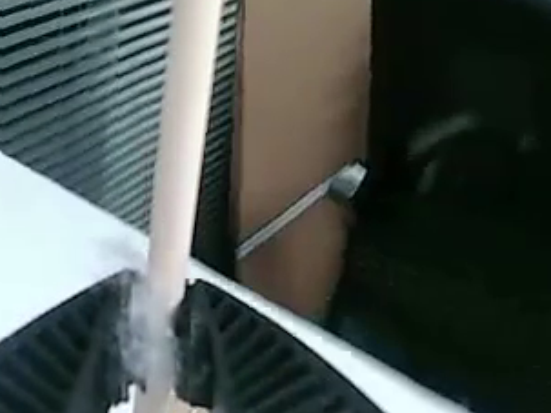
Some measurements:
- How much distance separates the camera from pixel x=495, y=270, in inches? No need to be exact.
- Roughly 28 in.
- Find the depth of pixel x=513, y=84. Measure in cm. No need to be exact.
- Roughly 60 cm.
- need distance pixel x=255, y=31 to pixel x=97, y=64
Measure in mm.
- Roughly 211 mm.
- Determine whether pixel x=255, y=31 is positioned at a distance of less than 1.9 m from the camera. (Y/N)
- Y.
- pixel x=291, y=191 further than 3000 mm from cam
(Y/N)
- N.
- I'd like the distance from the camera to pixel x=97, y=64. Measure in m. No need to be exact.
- Roughly 1.00 m.
